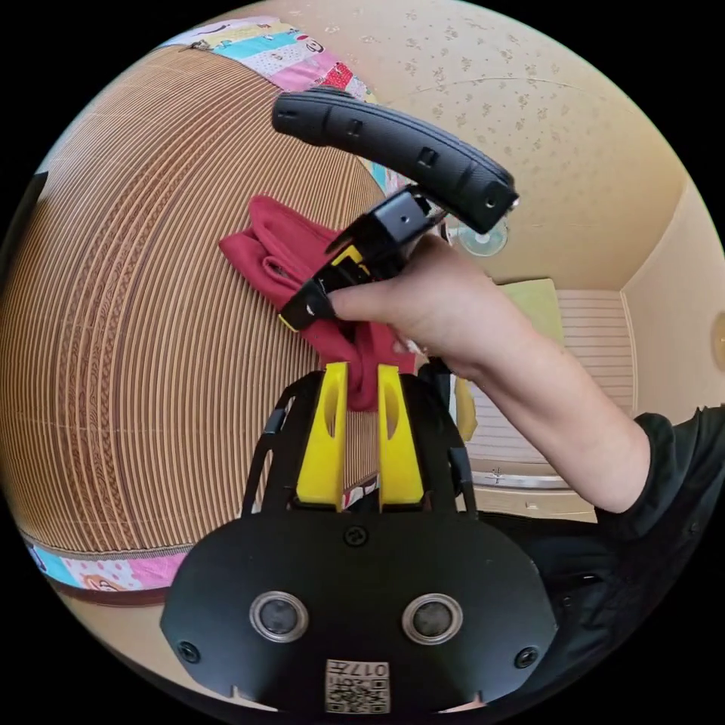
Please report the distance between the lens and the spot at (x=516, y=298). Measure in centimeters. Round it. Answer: 189
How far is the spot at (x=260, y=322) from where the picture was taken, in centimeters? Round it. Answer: 22
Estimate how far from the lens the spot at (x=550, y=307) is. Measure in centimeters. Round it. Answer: 168
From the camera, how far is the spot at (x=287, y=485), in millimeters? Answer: 62
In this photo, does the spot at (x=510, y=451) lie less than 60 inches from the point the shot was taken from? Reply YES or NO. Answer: NO
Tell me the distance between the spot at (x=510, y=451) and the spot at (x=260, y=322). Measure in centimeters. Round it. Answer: 273
